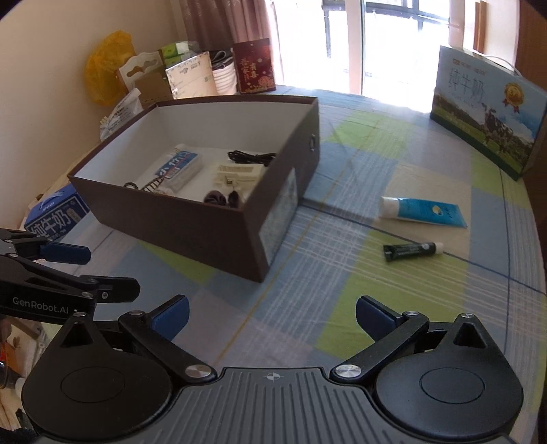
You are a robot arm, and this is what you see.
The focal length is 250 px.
distance camera to the small dark green tube = 27.0 cm
the blue tube distance from lens = 29.3 cm
